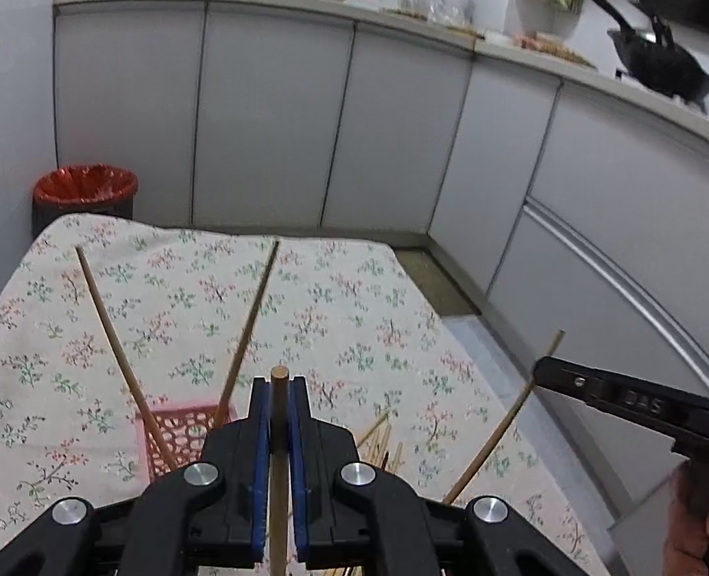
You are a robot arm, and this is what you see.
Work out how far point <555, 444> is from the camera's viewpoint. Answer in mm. 890 mm
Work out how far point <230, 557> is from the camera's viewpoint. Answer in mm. 55 mm
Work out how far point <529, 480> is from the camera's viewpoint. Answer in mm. 414 mm
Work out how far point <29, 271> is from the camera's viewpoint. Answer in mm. 441 mm
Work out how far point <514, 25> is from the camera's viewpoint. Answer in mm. 1344 mm
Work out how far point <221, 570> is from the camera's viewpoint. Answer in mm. 271 mm
